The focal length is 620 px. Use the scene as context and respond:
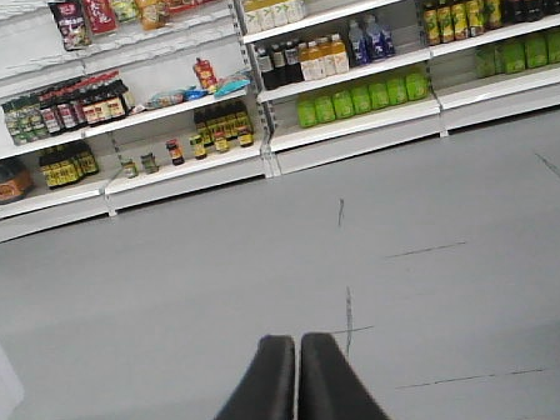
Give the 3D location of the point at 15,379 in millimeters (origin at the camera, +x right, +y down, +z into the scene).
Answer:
(-565, 363, 1339)

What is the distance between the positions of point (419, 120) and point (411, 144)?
127 mm

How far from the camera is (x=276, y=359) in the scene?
0.103 meters

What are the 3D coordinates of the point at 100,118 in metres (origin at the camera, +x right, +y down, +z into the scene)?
(-0.968, -0.495, 3.390)

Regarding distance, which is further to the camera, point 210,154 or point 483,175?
point 210,154

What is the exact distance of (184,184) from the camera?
3.344 meters

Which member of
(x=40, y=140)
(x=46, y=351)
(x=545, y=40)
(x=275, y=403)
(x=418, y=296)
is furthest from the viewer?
(x=40, y=140)

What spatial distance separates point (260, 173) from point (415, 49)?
1.040 meters

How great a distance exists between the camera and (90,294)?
253.5cm

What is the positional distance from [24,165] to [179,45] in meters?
1.199

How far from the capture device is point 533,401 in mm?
1359

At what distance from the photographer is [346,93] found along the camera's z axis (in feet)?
10.778

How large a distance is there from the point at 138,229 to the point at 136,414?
150.6cm

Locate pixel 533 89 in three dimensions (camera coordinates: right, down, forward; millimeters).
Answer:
(1226, -585, 3012)

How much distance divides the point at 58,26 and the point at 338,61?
1.532 metres

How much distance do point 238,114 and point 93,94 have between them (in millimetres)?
775

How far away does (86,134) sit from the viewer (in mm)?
3355

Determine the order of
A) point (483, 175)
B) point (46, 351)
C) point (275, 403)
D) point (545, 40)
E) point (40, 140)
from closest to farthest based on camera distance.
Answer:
point (275, 403)
point (46, 351)
point (483, 175)
point (545, 40)
point (40, 140)

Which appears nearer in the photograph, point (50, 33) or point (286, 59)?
point (286, 59)

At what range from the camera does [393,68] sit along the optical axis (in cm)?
309.4

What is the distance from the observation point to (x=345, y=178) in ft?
9.750

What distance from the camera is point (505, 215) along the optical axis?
2193mm

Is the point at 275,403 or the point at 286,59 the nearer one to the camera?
the point at 275,403
